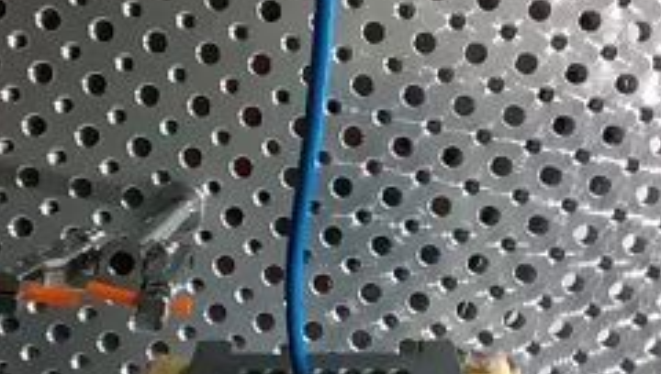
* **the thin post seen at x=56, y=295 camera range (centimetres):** 17
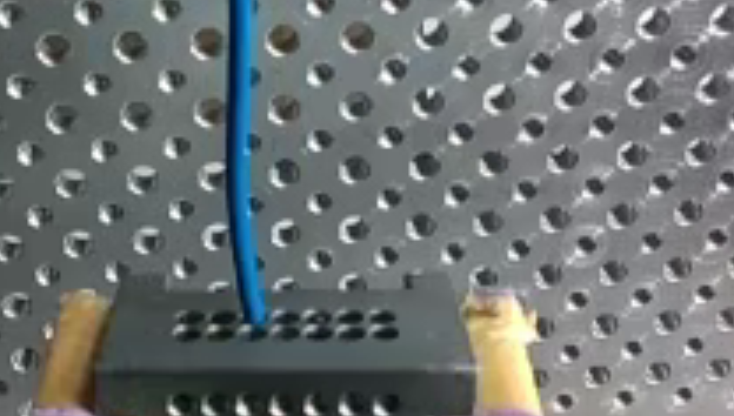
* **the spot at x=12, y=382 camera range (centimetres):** 32
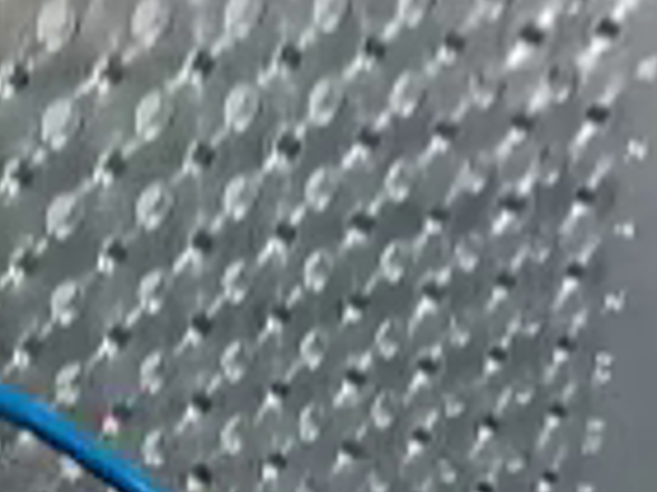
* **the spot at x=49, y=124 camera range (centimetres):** 30
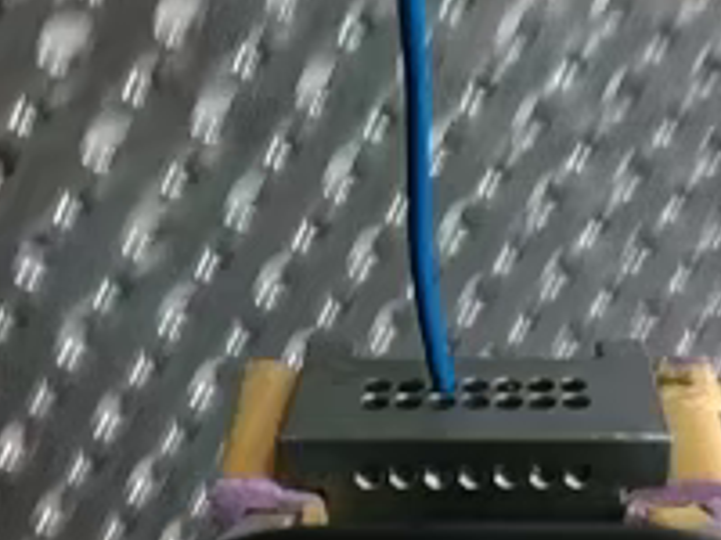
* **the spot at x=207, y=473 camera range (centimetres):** 23
